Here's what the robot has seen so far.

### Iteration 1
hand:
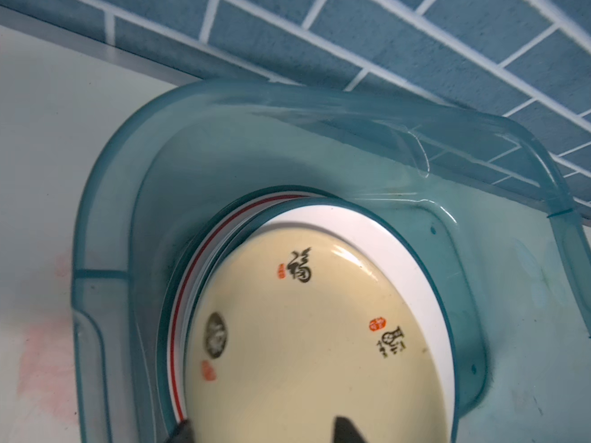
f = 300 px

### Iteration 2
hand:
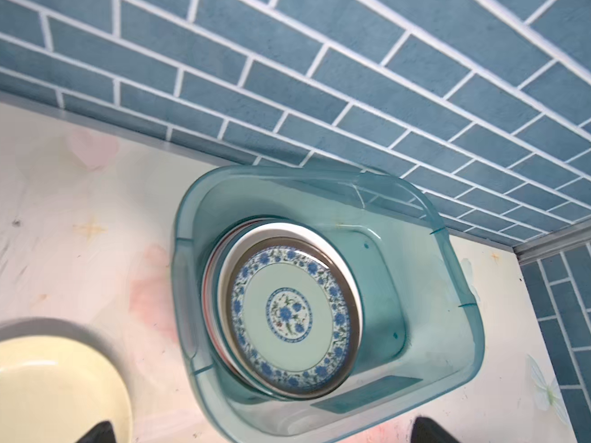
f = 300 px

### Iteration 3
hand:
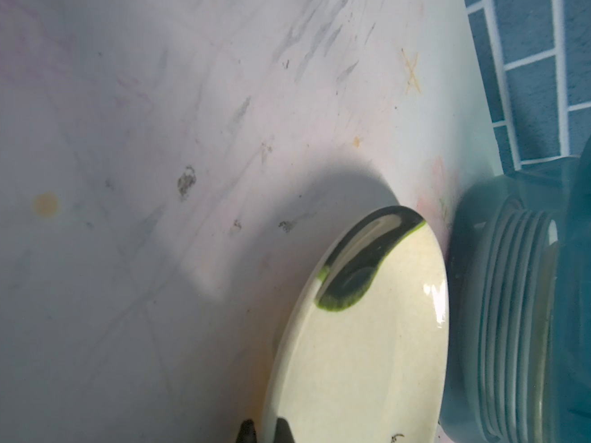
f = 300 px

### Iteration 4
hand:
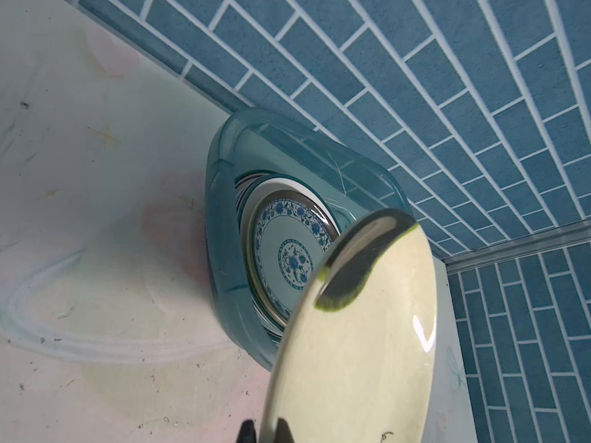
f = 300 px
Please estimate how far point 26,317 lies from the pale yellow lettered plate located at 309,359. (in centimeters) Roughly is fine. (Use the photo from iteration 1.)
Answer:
~15 centimetres
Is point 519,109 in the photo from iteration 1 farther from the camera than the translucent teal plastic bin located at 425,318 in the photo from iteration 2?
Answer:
no
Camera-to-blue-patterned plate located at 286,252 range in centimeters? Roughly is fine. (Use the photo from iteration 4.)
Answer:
~33 centimetres
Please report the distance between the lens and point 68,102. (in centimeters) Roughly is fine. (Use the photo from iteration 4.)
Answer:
~26 centimetres
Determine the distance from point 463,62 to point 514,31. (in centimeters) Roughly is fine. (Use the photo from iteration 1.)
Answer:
~3 centimetres
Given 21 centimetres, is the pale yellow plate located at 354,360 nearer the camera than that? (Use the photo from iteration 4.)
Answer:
yes
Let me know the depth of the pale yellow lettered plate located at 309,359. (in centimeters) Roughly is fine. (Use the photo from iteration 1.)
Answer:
~16 centimetres
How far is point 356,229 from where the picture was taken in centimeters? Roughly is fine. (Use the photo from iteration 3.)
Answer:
~11 centimetres
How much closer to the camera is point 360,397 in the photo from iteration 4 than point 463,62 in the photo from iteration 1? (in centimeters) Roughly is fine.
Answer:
12 centimetres
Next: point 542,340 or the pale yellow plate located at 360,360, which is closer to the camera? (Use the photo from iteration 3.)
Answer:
the pale yellow plate located at 360,360
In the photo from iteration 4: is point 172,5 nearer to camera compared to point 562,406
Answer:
yes
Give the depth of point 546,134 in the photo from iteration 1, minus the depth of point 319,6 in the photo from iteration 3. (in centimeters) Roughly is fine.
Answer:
22 centimetres
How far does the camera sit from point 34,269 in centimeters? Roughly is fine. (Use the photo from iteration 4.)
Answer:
~20 centimetres
